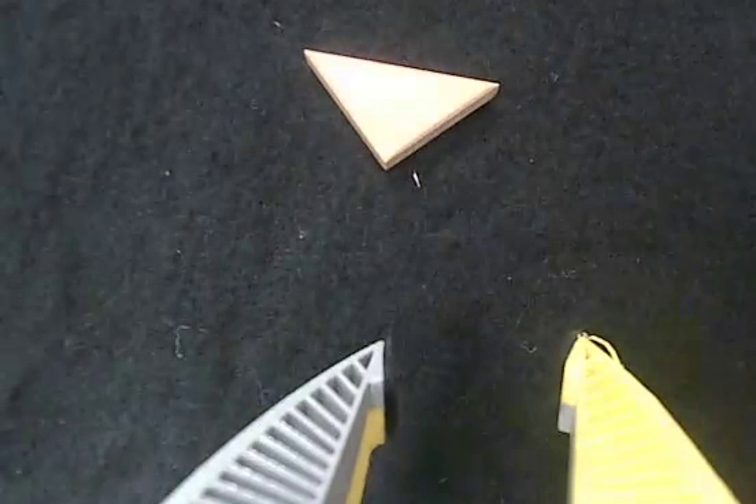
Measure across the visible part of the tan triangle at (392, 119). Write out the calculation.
Actual size ≈ 2.7 cm
Opposite edges: (384, 167), (402, 66)
Apparent size = √((402 − 384)² + (167 − 66)²) = 103 px
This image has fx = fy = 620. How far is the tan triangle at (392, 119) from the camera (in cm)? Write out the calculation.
Distance from the camera = focal length × actual size ÷ apparent size = 620 × 2.7 ÷ 103 = 16.3 cm
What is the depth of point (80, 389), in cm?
15.0
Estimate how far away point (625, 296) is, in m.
0.157
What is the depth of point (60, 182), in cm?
15.8
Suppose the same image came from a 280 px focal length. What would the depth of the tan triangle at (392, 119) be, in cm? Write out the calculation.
Distance from the camera = focal length × actual size ÷ apparent size = 280 × 2.7 ÷ 103 = 7.3 cm
